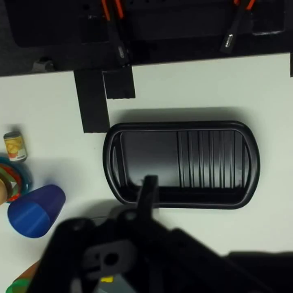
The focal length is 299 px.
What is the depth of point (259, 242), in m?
0.55
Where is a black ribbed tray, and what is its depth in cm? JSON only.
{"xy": [146, 156], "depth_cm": 52.3}
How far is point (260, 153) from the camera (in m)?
0.49
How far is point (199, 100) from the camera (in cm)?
48.0
